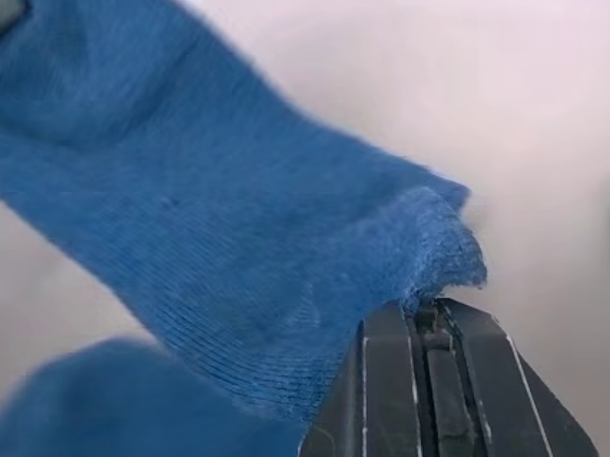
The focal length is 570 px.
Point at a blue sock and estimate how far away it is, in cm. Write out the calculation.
Location: (249, 228)
Endpoints: (123, 300), (264, 83)
Apparent size = √((264 − 123)² + (300 − 83)²) = 259 px
Physical size ≈ 6.9 cm
Distance from the camera = focal length × physical size ÷ apparent size = 570 × 6.9 ÷ 259 = 15.2 cm
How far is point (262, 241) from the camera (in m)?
0.139
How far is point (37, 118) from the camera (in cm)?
14.6
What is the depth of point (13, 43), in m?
0.144
